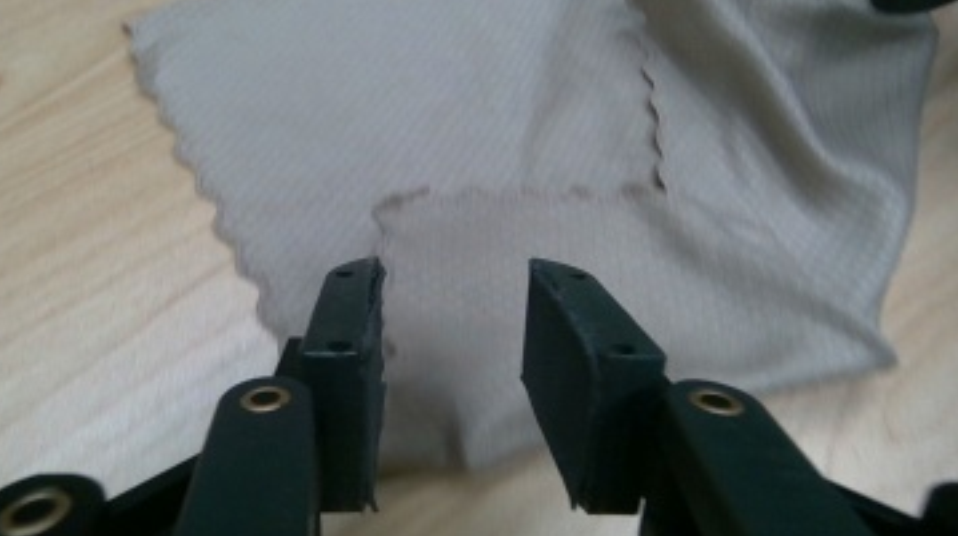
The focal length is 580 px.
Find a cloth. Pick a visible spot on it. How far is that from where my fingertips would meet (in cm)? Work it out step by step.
Where the fingertips would meet: pixel (447, 313), depth: about 11.4 cm
Cloth: pixel (636, 116), depth: about 17.4 cm
Ahead = object depth - fingertip depth = 17.4 - 11.4 = 6.0 cm
Right of the fingertips: about 6.2 cm
Down from the fingertips: about -5.6 cm
Distance = sqrt(ahead^2 + right^2 + down^2) = sqrt(6.0^2 + 6.2^2 + (-5.6)^2) = 10.3 cm
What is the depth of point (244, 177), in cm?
16.0
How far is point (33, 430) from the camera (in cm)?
12.8
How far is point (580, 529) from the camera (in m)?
0.12
